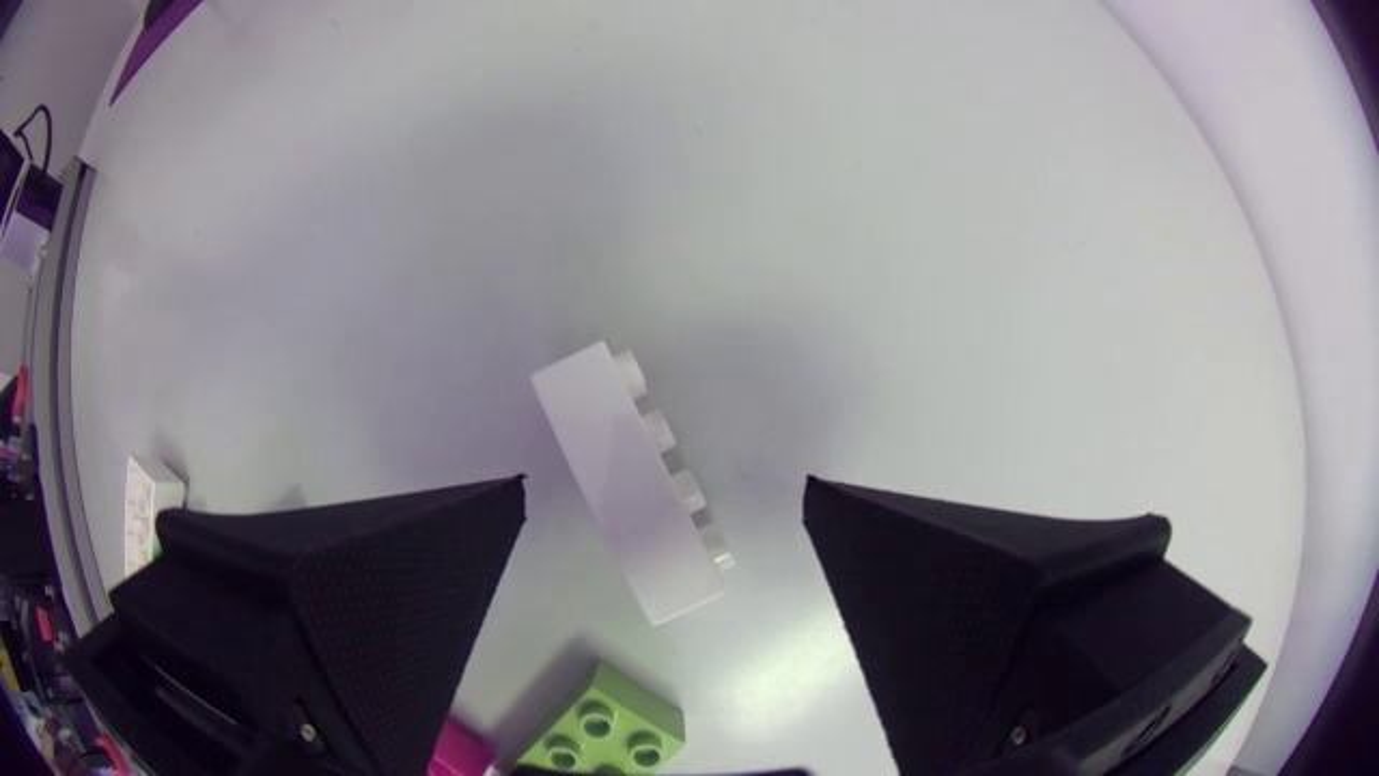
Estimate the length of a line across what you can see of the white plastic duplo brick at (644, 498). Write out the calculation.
Actual span ≈ 6.3 cm
Edges: (572, 353), (698, 606)
Span in pixels = √((698 - 572)² + (606 - 353)²) = 283 px
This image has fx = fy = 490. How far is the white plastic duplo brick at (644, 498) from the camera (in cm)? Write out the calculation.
Depth = focal length × actual span / span in pixels = 490 × 6.3 / 283 = 10.9 cm
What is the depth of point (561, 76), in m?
0.16
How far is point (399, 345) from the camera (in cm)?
14.0
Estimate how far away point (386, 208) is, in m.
0.15
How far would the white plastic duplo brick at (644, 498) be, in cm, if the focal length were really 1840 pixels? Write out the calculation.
Depth = focal length × actual span / span in pixels = 1840 × 6.3 / 283 = 41.0 cm
